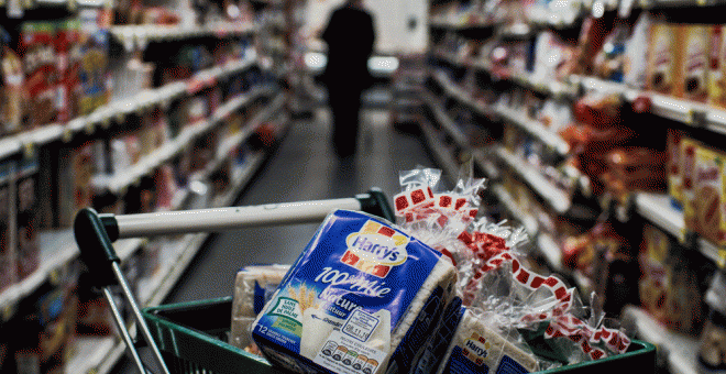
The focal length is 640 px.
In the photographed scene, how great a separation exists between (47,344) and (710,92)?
244cm

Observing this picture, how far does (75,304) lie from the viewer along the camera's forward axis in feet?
8.66

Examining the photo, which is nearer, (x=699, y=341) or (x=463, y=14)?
(x=699, y=341)

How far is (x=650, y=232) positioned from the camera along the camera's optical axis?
2.59 meters

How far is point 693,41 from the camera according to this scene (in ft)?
7.32

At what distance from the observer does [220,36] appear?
564cm

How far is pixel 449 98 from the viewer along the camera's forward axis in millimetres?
8203

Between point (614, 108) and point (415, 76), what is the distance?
284 inches

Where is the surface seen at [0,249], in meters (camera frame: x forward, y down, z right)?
(1.98, 0.19, -1.13)

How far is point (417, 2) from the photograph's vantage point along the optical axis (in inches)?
518

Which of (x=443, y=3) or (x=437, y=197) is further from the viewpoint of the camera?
(x=443, y=3)

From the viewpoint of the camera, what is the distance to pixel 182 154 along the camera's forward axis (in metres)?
4.52

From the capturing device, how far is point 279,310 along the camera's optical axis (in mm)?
852

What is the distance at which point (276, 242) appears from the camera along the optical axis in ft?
14.7

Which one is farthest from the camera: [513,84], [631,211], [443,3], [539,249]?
[443,3]

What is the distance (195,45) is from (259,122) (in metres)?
2.72

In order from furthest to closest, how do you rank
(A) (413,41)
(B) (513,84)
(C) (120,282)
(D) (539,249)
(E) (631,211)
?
(A) (413,41) > (B) (513,84) > (D) (539,249) > (E) (631,211) > (C) (120,282)

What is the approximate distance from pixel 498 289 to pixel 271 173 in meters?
5.99

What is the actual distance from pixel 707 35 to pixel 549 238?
189 centimetres

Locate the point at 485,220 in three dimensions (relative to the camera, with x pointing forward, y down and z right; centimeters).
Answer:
(110, 6, 21)

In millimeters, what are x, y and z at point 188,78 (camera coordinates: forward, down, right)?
(4477, -759, -1221)

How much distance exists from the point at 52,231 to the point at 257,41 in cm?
548
